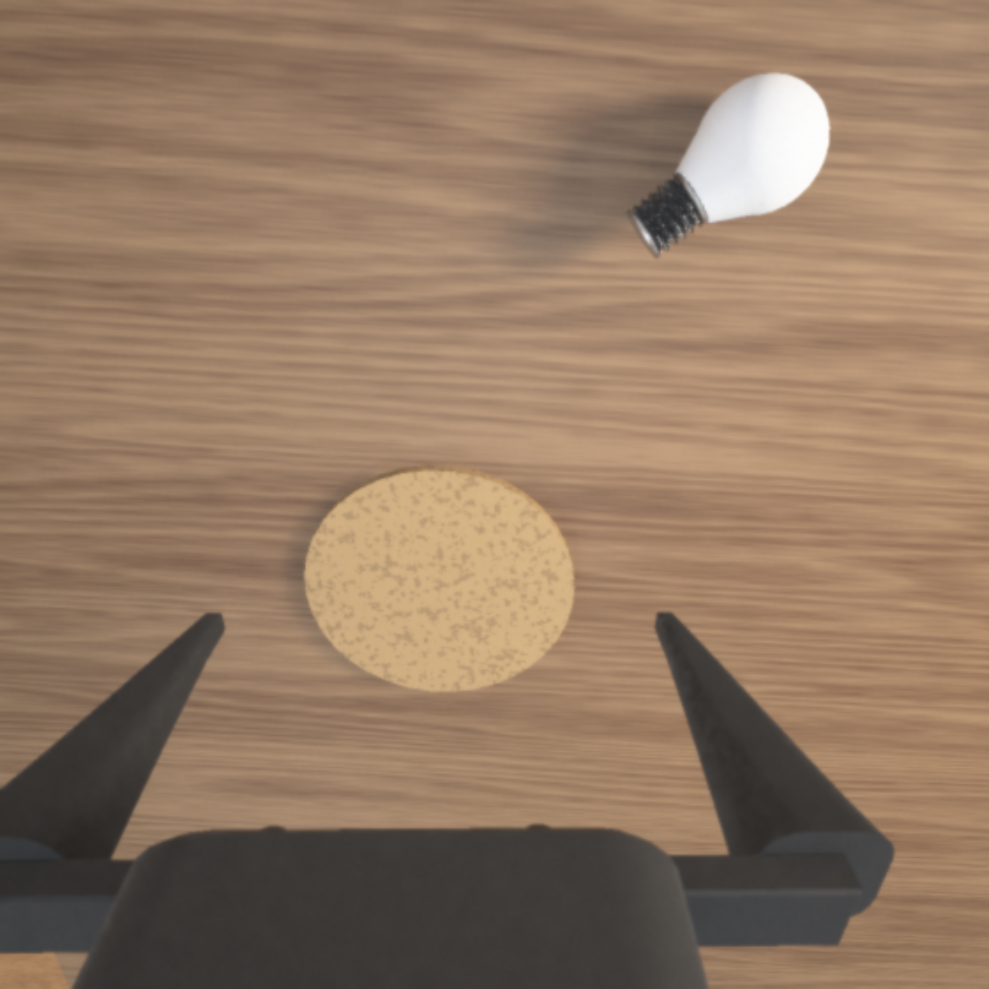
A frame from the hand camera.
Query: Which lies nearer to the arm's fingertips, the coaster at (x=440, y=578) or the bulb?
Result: coaster
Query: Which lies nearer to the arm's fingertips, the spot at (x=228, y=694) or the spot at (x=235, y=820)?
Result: spot at (x=228, y=694)
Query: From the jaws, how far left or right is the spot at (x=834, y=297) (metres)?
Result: right 0.105
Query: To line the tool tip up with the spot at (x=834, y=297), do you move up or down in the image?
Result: up
